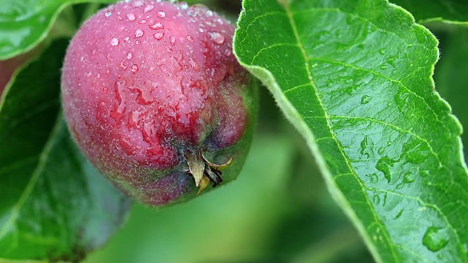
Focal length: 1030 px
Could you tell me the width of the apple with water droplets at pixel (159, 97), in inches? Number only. 1.7
